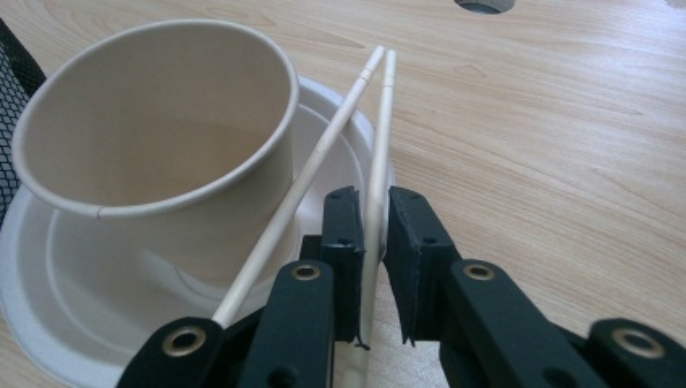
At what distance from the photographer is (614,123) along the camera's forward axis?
20.2 centimetres

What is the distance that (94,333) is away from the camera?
0.115 meters

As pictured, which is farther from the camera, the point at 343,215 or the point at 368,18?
the point at 368,18

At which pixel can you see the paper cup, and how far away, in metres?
(152, 122), 0.130 metres

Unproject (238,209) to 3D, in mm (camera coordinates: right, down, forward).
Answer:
(-30, 5, 101)

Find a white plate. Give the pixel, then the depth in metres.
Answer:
(49, 274), 0.120 metres

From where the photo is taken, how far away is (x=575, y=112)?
0.682ft

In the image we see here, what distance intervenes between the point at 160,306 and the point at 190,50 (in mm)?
94

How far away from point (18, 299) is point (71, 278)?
0.050ft

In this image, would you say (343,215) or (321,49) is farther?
(321,49)

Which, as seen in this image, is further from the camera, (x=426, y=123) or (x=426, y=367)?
(x=426, y=123)

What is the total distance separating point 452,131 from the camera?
0.200 meters

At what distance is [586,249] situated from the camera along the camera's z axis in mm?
159

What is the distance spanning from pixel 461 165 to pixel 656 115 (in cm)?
12.7

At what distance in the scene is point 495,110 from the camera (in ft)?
0.685

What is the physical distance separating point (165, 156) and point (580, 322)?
179mm

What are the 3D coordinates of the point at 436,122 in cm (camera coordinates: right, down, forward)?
(5.5, -4.2, 20.4)

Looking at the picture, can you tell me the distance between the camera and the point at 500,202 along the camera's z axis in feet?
0.567

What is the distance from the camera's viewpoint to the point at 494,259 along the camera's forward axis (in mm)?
157
